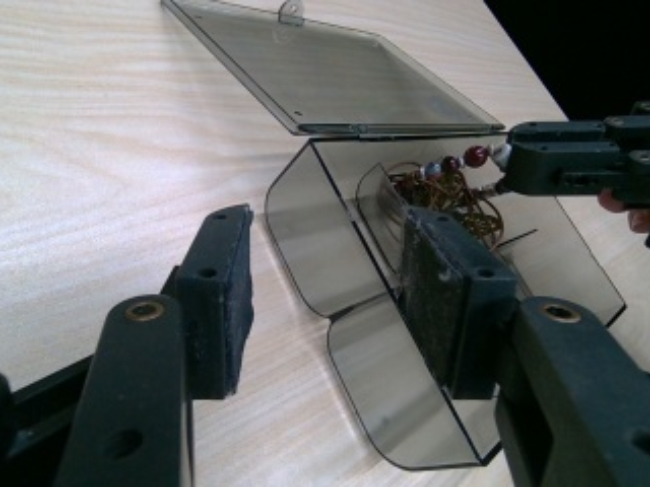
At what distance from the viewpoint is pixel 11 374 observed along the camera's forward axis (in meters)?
0.114

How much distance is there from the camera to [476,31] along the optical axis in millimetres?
513

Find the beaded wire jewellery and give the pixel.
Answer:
(449, 193)

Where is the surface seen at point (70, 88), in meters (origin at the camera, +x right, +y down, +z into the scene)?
(-0.099, -0.061, 0.165)

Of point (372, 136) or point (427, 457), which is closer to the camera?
point (427, 457)

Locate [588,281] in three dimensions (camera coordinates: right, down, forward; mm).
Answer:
(155, 22, 269)

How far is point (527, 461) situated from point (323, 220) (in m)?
0.107

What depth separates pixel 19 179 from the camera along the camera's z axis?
0.138 metres

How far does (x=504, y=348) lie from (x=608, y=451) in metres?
0.031

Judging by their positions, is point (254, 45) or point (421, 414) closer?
point (421, 414)

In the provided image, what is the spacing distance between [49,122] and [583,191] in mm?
218

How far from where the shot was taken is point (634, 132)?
0.664 feet

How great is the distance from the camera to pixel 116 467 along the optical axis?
44 mm

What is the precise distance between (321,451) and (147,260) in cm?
9.3

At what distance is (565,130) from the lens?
7.92 inches

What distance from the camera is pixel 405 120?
9.51 inches

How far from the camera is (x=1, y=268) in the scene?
12.3cm
